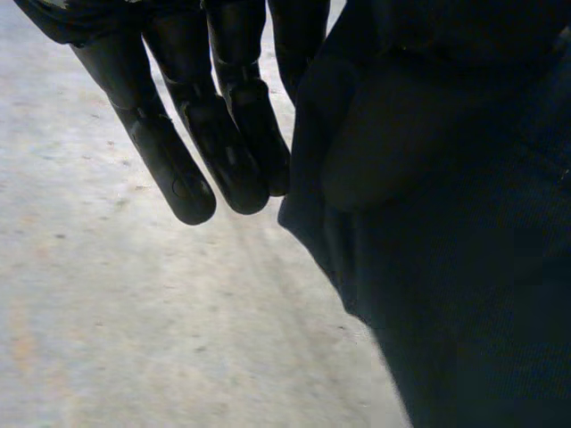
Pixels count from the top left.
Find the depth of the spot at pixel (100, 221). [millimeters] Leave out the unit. 579
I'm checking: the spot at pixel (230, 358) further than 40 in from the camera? No
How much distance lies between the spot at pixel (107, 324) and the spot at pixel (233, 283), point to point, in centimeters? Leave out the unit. 18.9
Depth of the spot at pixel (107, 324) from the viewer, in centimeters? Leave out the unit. 50.1
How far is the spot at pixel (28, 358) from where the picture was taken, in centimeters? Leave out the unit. 46.3
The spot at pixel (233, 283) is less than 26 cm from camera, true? No
